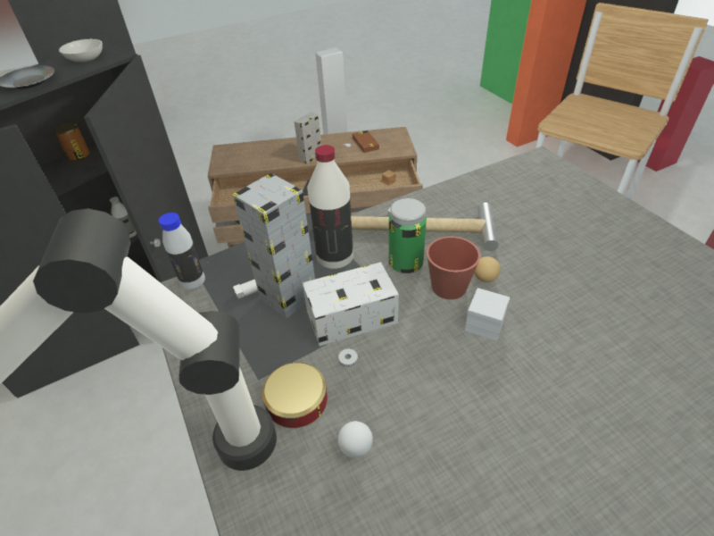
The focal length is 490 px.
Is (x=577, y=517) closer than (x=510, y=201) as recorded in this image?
Yes

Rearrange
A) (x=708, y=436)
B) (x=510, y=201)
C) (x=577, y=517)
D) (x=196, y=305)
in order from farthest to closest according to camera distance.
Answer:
(x=510, y=201) > (x=196, y=305) > (x=708, y=436) > (x=577, y=517)

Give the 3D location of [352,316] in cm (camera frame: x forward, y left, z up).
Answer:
(72.1, 0.7, -7.1)

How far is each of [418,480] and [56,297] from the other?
43.9cm

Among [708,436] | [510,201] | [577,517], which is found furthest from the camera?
[510,201]

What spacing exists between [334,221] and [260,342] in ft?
0.734

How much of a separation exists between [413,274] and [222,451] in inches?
16.50

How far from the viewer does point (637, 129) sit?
2069 millimetres

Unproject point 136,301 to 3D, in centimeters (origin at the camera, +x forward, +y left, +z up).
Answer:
(41.2, 18.5, -2.8)

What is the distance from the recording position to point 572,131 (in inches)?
81.90

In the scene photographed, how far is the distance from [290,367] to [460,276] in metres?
0.288

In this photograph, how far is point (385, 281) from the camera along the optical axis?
0.741 meters

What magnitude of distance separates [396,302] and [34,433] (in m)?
1.578

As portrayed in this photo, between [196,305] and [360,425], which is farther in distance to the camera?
[196,305]

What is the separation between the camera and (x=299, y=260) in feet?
2.427

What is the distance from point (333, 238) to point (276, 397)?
11.33 inches

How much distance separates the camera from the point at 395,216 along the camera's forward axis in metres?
0.770

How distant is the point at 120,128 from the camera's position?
4.841 feet

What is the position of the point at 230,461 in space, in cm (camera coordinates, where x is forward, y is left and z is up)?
(59.0, 15.2, -23.2)

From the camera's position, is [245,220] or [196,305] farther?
[196,305]

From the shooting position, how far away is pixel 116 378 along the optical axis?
1823mm

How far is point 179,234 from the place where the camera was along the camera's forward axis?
774 mm

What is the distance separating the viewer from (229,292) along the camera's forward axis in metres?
0.832
